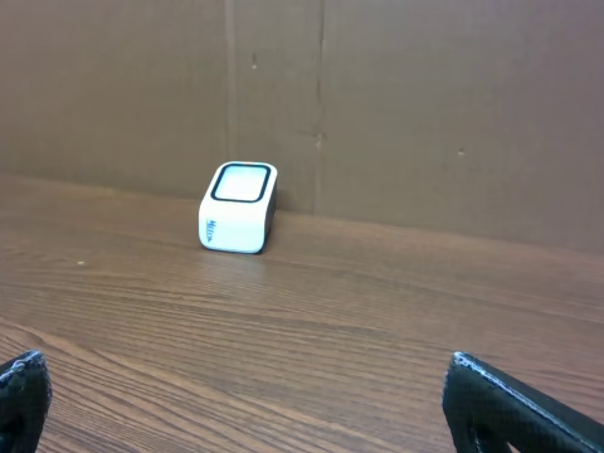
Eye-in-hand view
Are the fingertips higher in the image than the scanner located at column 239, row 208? No.
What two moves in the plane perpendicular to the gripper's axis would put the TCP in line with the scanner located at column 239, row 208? Left by 0.9 centimetres / down by 12.7 centimetres.
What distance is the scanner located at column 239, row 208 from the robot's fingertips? About 43.3 centimetres.
